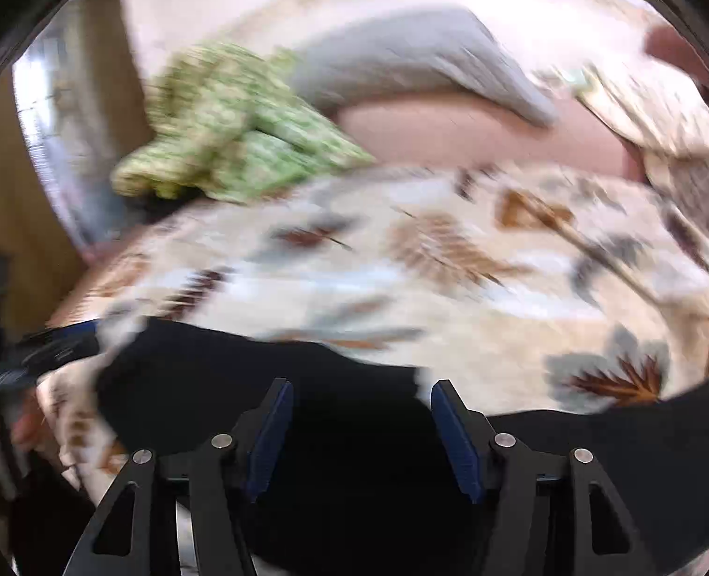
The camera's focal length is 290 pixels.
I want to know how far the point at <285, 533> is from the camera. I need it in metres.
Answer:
0.108 metres
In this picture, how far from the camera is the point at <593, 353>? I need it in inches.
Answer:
6.6 inches
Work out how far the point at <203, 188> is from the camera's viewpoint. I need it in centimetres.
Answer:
62.0 centimetres
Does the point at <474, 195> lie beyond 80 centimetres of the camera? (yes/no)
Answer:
no
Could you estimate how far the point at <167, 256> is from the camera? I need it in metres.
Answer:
0.346 metres
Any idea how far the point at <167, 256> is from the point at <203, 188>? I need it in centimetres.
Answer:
35.9 centimetres
